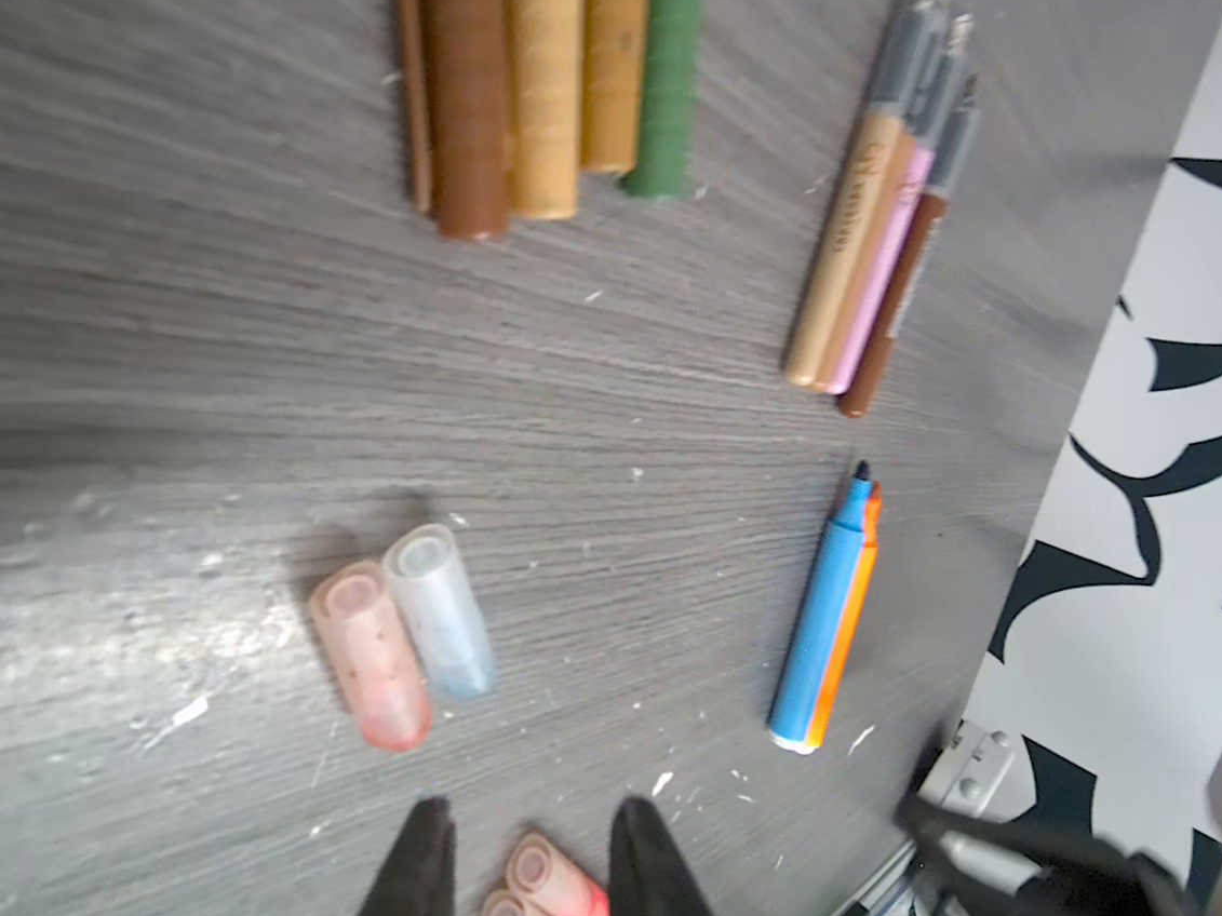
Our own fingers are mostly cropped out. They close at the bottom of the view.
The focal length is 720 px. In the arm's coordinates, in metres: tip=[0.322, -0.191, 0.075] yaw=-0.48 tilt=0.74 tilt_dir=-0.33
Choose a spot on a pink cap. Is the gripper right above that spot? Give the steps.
Pink cap: at (353, 611)
Spot straight below the gripper: (297, 627)
Error right in the picture ≈ 0.008 m
Error up in the picture ≈ 0.004 m
Picture right, in the arm's axes = (cos(yaw), sin(yaw)) = (cos(-0.48), sin(-0.48)) = (0.887, -0.462)
Picture up, in the arm's axes = (-sin(yaw), cos(yaw)) = (0.462, 0.887)
Move = error right · picture right + error up · picture up = 0.008 · (0.887, -0.462) + 0.004 · (0.462, 0.887) = (0.009, 0.000) m
Target = tip + move = (0.322, -0.191) + (0.009, 0.000) = (0.331, -0.191) m
Distance to move = √(0.009² + 0.000²) = 0.009 m
Lined up (within 0.02 m)? 0.009 < 0.02, so yes
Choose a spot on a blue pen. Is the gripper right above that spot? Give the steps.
Blue pen: at (843, 539)
Spot straight below the gripper: (297, 627)
Error right in the picture ≈ 0.226 m
Error up in the picture ≈ -0.062 m (measured parallel to the ground, though from here the point appears above the landing spot)
Picture right, in the arm's axes = (cos(yaw), sin(yaw)) = (cos(-0.48), sin(-0.48)) = (0.887, -0.462)
Picture up, in the arm's axes = (-sin(yaw), cos(yaw)) = (0.462, 0.887)
Move = error right · picture right + error up · picture up = 0.226 · (0.887, -0.462) + (-0.062) · (0.462, 0.887) = (0.172, -0.159) m
Target = tip + move = (0.322, -0.191) + (0.172, -0.159) = (0.494, -0.350) m
Distance to move = √(0.172² + (-0.159)²) = 0.234 m
Lined up (within 0.02 m)? 0.234 ≥ 0.02, so no
